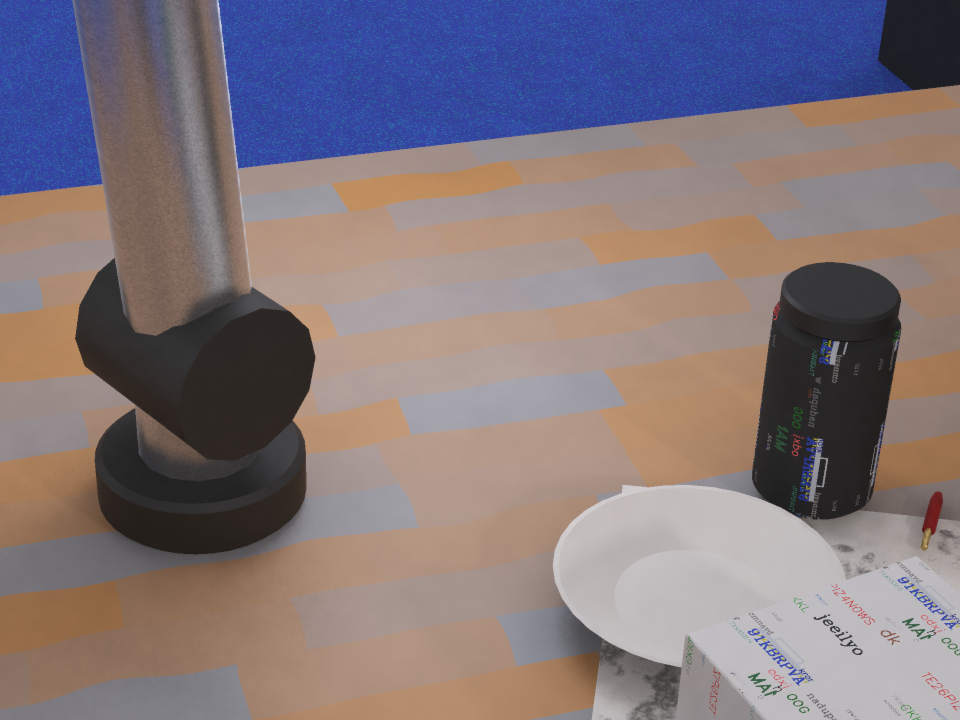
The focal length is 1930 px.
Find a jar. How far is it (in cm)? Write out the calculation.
Pixel: (826, 389)
Endpoints: (804, 517), (846, 263)
Apparent size = sqrt((846 - 804)**2 + (517 - 263)**2) = 257 px
Physical size ~ 14.7 cm
Depth = focal length * physical size / apparent size = 1930 * 14.7 / 257 = 110.4 cm
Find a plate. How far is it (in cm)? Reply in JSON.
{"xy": [684, 564], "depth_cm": 106.9}
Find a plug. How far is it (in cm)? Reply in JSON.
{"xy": [931, 518], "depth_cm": 110.5}
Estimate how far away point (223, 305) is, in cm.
101.8
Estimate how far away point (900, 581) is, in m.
0.931
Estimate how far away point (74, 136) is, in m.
3.267
